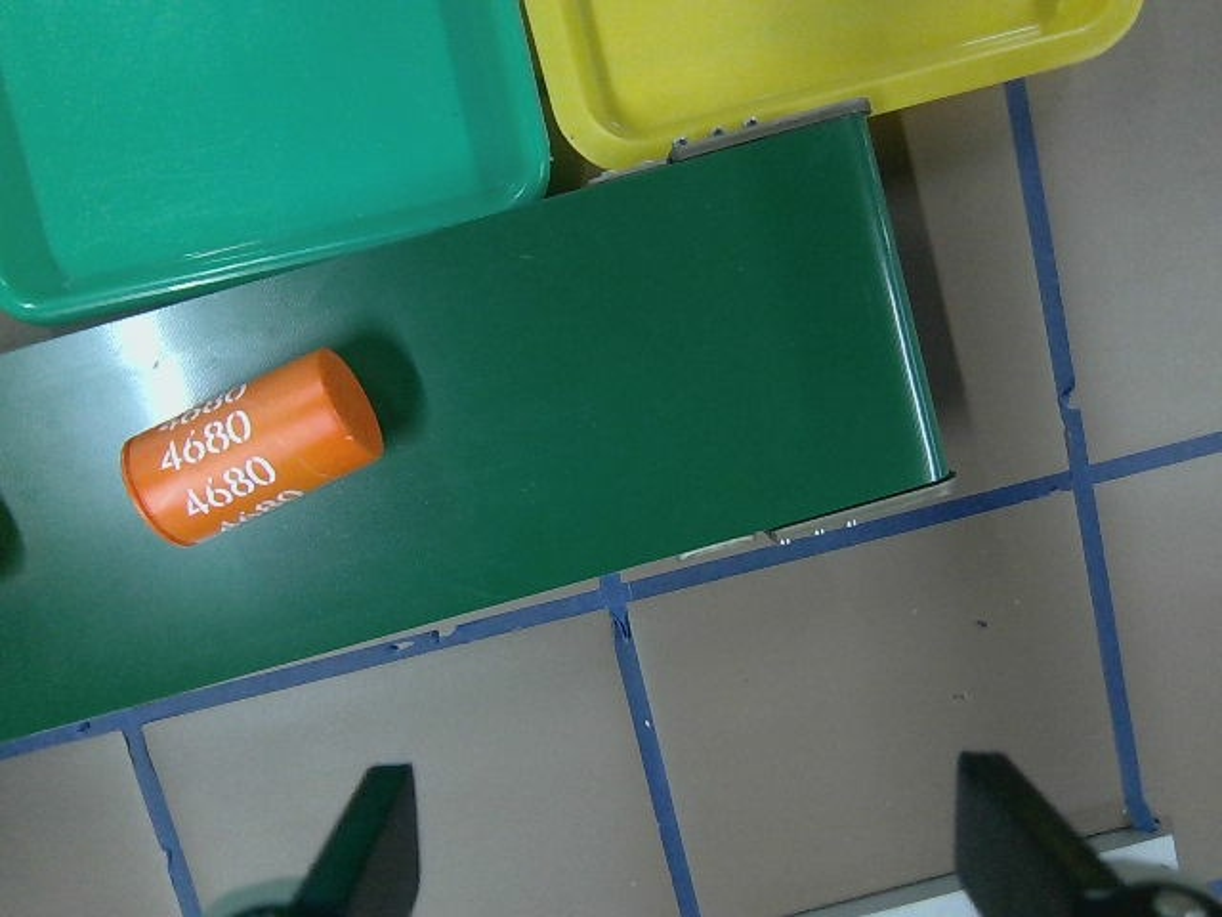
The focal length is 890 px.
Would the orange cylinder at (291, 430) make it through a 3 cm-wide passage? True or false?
False
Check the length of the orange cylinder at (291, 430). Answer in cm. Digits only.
9.3
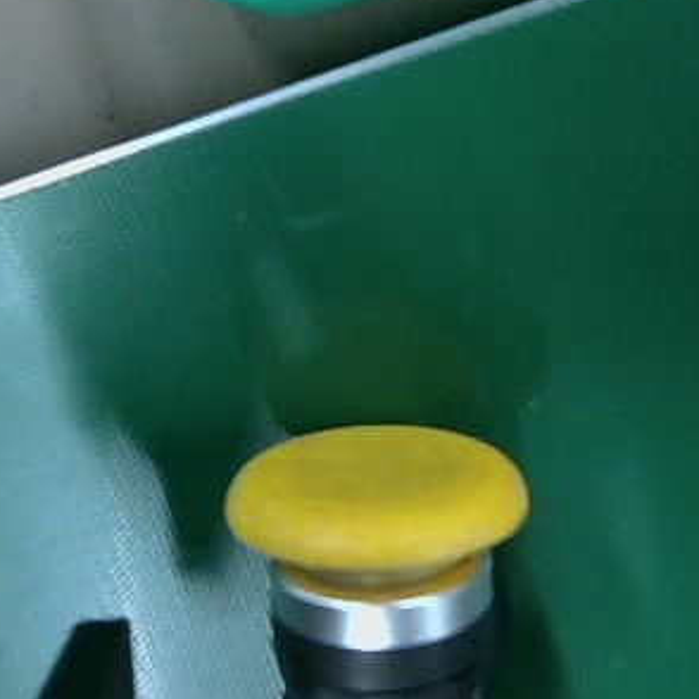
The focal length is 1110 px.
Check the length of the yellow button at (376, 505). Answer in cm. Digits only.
3.9
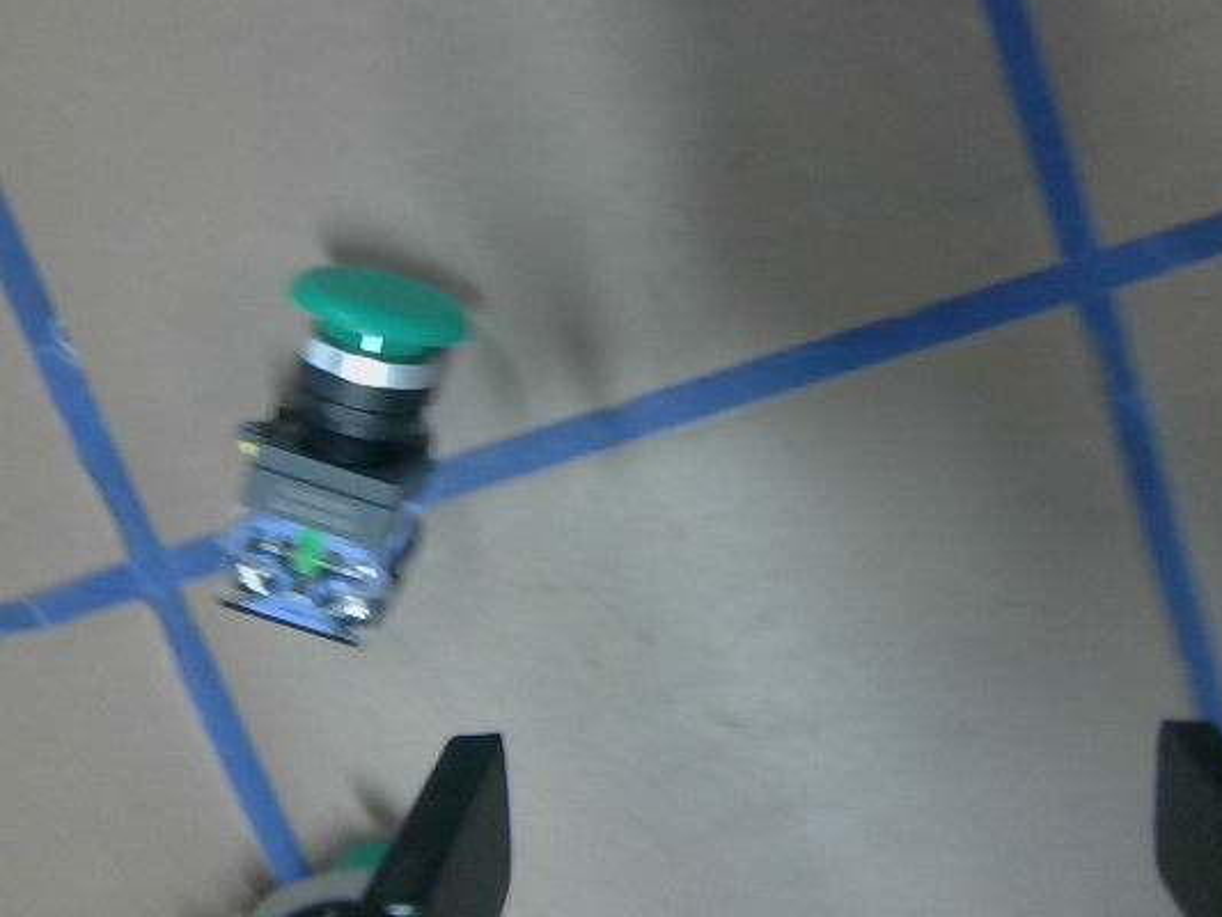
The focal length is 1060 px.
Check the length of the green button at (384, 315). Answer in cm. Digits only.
3.6
